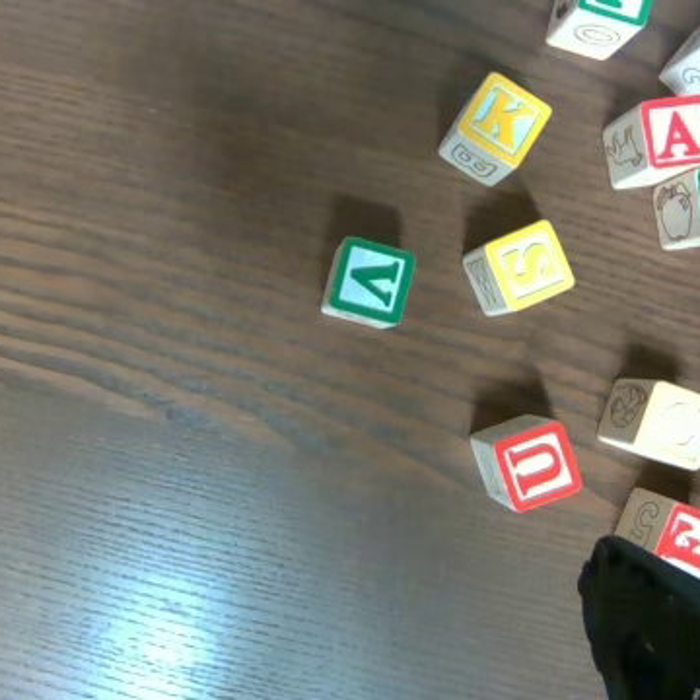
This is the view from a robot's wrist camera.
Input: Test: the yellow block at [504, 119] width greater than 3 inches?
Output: no
